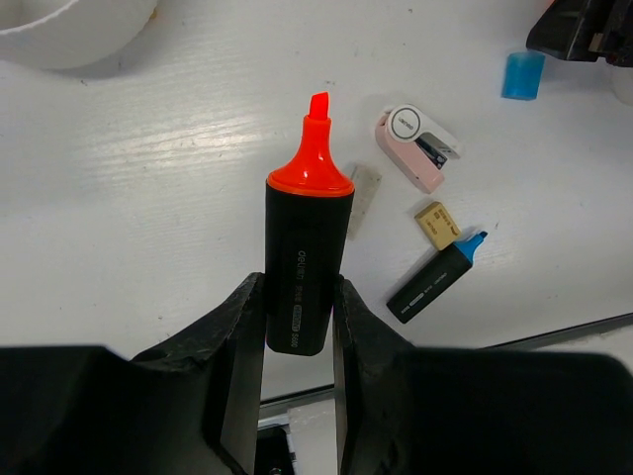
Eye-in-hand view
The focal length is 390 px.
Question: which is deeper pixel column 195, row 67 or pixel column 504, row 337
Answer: pixel column 504, row 337

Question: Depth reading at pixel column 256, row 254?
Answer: approximately 298 mm

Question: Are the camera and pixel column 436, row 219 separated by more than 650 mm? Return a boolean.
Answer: false

